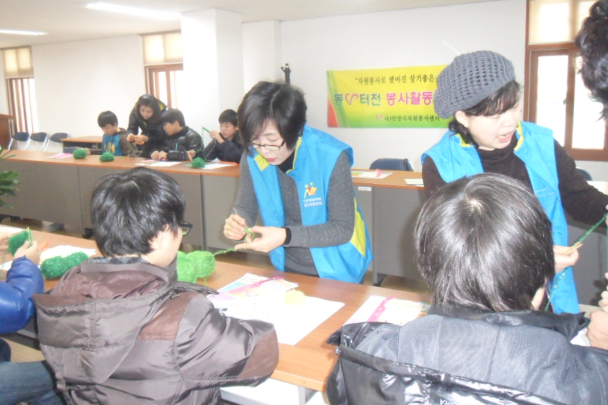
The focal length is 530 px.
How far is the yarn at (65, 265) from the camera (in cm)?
193.3
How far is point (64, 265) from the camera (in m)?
1.893
